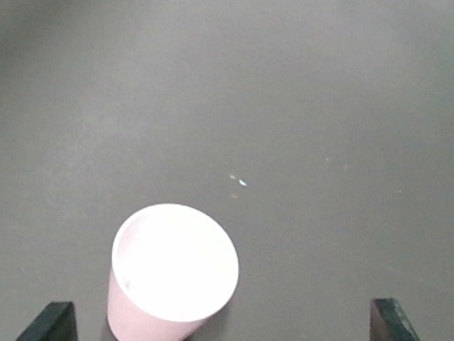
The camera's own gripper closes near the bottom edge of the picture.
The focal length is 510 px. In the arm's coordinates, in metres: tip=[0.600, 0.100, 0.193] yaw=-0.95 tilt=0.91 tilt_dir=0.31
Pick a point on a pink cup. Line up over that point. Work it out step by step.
Pink cup: pixel (172, 276)
Spot straight below the gripper: below the image
Offset right in the image ≈ 0.008 m
Offset up in the image ≈ 0.104 m
Image right, in the arm's axes = (cos(yaw), sin(yaw)) = (cos(-0.95), sin(-0.95)) = (0.582, -0.813)
Image up, in the arm's axes = (-sin(yaw), cos(yaw)) = (0.813, 0.582)
Move = offset right × image right + offset up × image up = 0.008 × (0.582, -0.813) + 0.104 × (0.813, 0.582) = (0.089, 0.054) m
New position = tip + move = (0.600, 0.100) + (0.089, 0.054) = (0.689, 0.154) m
Distance to move = √(0.089² + 0.054²) = 0.104 m
Lined up before the move (within 0.02 m)? 0.104 ≥ 0.02, so no
